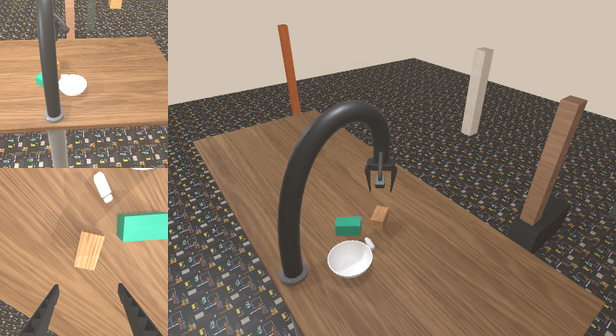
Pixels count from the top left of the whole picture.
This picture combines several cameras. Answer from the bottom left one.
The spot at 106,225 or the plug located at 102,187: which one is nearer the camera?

the plug located at 102,187

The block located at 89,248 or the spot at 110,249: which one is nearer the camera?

the block located at 89,248

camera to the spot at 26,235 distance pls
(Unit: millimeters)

approx. 270 millimeters

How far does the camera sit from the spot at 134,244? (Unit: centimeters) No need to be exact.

approx. 28 centimeters

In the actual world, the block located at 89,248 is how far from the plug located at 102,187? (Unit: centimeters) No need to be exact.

approx. 12 centimeters

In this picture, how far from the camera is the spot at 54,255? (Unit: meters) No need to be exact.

approx. 0.29 meters

